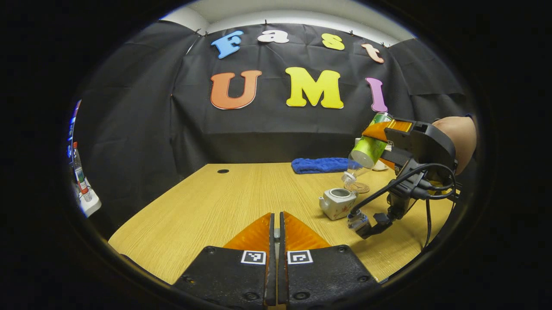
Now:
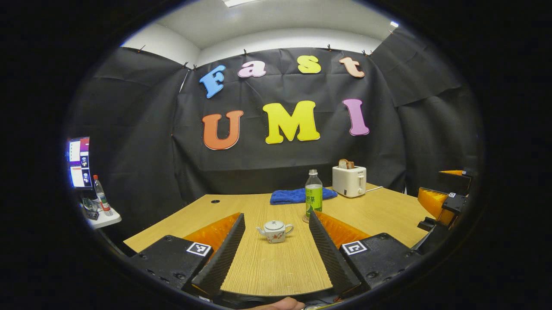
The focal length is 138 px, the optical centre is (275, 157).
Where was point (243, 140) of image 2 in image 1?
[259, 99]
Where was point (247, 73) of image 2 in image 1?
[268, 39]
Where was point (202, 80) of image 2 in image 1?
[214, 43]
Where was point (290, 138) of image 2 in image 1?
[314, 103]
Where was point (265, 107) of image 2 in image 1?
[287, 70]
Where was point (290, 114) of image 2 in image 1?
[315, 80]
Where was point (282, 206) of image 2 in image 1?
[311, 176]
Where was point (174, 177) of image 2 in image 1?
[169, 144]
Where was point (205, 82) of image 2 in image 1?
[218, 45]
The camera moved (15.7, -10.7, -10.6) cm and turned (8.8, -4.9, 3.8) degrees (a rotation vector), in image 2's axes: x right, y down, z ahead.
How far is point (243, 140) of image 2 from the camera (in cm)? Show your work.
In image 1: (259, 99)
Lens distortion: too large to triangulate
Estimated depth ~ 81.2 cm
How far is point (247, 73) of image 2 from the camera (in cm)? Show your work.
In image 1: (268, 39)
Lens distortion: too large to triangulate
Estimated depth ~ 84.3 cm
